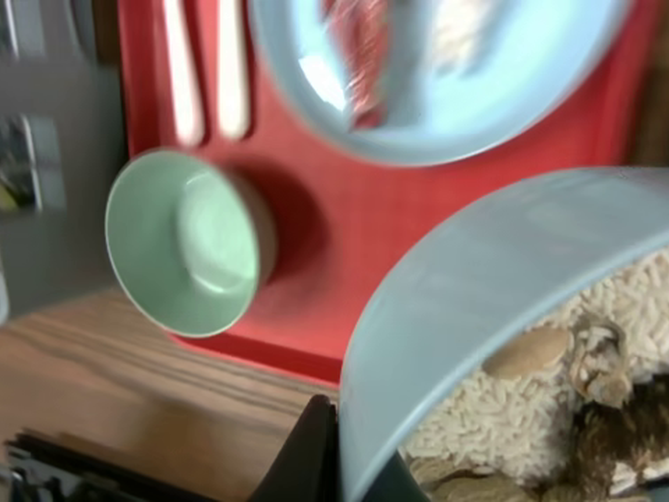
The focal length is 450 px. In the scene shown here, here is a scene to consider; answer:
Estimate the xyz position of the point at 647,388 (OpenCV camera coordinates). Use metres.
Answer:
(0.063, 0.028, 0.090)

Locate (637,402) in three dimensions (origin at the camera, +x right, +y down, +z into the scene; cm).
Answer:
(6.2, 3.1, 9.0)

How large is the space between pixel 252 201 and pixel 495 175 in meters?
0.143

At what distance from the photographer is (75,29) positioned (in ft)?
0.974

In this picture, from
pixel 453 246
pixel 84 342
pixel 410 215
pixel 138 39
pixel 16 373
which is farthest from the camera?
pixel 16 373

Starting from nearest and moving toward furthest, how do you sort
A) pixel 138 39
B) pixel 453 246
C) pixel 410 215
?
1. pixel 453 246
2. pixel 410 215
3. pixel 138 39

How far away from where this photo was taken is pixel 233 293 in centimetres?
32.4

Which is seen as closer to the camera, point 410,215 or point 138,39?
point 410,215

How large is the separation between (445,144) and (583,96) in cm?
7.1

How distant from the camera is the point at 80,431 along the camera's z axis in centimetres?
46.1

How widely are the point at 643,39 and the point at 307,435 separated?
236mm

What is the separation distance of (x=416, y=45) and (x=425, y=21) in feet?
0.041

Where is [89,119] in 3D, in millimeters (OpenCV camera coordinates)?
(-171, -92, 315)

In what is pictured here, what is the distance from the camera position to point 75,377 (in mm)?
440

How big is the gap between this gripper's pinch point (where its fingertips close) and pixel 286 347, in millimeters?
239

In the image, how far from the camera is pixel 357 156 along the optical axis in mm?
260

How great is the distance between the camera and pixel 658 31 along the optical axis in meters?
0.207

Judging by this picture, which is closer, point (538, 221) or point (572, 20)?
point (538, 221)

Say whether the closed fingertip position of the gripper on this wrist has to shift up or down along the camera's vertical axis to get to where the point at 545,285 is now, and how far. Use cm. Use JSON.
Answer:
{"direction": "up", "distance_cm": 3.1}

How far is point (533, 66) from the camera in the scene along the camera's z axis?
22.7 cm

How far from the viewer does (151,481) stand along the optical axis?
0.434m

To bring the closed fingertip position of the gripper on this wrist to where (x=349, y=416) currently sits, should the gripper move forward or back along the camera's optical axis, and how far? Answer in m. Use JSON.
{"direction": "back", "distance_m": 0.028}

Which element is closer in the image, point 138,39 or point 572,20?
point 572,20

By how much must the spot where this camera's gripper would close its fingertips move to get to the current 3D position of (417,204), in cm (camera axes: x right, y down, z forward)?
(4.9, -6.2, 17.4)

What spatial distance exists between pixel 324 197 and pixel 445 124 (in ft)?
0.287

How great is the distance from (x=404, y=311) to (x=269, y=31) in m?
0.245

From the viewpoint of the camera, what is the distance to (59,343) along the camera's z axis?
0.438m
